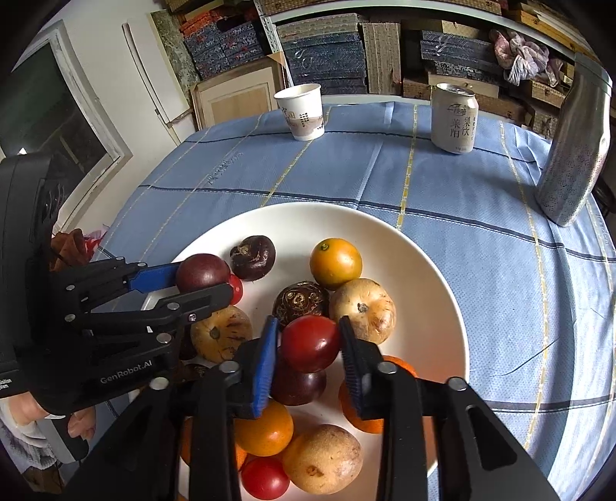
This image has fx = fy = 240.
The depth offset of the surface at (350,211) relative to the red tomato at (310,342) is 0.08 metres.
Of the surface at (410,97) and the surface at (278,463), the one in front from the camera's view is the surface at (278,463).
The distance of the surface at (278,463) from the red tomato at (310,342) is about 0.08 metres.
The distance from the camera to the surface at (122,382) comes out to 0.06 metres.
The surface at (214,165) and the surface at (363,445) differ in depth, and the closer of them is the surface at (363,445).
